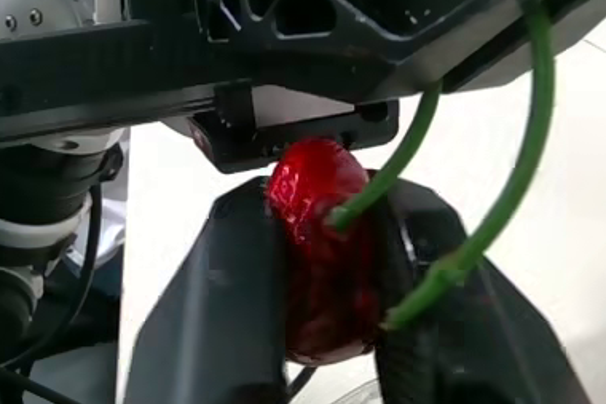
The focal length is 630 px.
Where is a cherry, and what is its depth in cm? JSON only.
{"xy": [313, 240], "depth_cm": 7.5}
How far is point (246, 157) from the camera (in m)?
0.111
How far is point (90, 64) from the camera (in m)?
0.101
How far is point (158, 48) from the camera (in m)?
0.102
